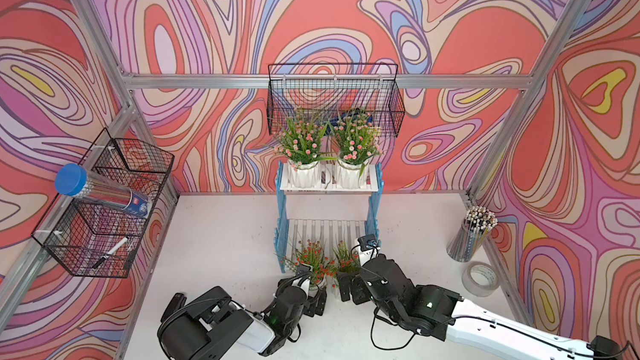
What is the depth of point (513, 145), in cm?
103.6
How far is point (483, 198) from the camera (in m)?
1.214
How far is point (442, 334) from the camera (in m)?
0.508
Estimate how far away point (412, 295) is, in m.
0.568
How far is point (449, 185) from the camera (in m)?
1.260
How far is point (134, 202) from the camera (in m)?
0.757
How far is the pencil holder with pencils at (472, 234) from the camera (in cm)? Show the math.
Edges: (455, 257), (488, 210)
Actual span ~ 18.6 cm
Span in the image = sqrt((488 - 455)**2 + (257 - 210)**2) = 57 px
Focal length ~ 310 px
Distance = focal length * actual span / span in the image = 310 * 18.6 / 57 = 101.2 cm
